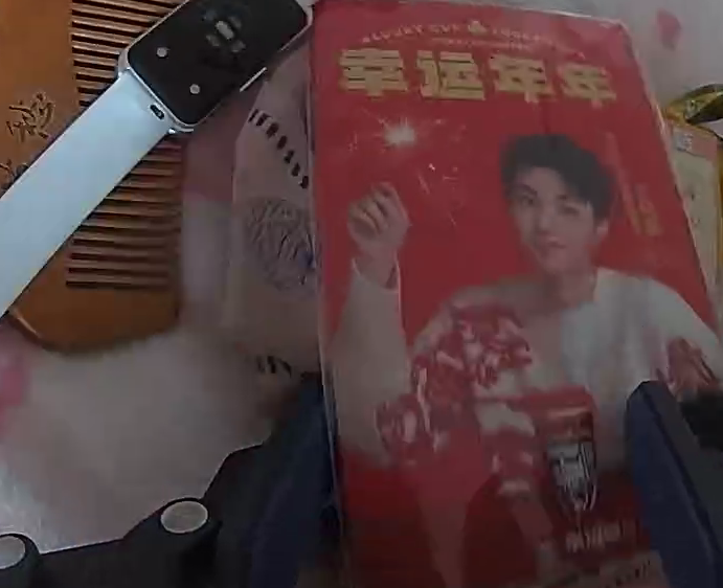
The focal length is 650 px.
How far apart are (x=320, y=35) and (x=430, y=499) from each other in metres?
0.100

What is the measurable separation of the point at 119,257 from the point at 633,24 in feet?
0.674

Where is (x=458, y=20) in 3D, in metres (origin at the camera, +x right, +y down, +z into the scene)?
(0.022, -0.065, 0.143)

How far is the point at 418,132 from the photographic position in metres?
0.131

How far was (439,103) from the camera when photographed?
5.28 inches

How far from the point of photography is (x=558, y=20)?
14.9 centimetres

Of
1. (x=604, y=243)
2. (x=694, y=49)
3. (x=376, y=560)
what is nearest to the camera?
(x=376, y=560)

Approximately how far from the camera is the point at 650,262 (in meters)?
0.132

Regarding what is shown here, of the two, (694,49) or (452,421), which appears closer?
(452,421)

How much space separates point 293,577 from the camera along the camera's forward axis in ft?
0.291

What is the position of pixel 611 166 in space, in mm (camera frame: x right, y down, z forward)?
(57, -29, 137)

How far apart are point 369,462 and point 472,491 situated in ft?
0.064

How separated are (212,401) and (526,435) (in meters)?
0.061

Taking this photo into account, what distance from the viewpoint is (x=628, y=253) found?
0.431 ft

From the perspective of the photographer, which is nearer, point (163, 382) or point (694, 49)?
point (163, 382)

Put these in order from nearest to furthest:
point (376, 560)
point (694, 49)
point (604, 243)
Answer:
point (376, 560) → point (604, 243) → point (694, 49)

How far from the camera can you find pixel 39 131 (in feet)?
0.388

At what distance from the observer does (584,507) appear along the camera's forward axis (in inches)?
4.56

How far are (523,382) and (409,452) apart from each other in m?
0.026

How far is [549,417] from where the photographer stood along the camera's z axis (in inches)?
4.67

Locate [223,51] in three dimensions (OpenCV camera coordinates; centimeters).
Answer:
(-3.1, -5.1, 13.0)

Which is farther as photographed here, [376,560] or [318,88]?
[318,88]

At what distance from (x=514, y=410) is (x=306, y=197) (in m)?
0.059
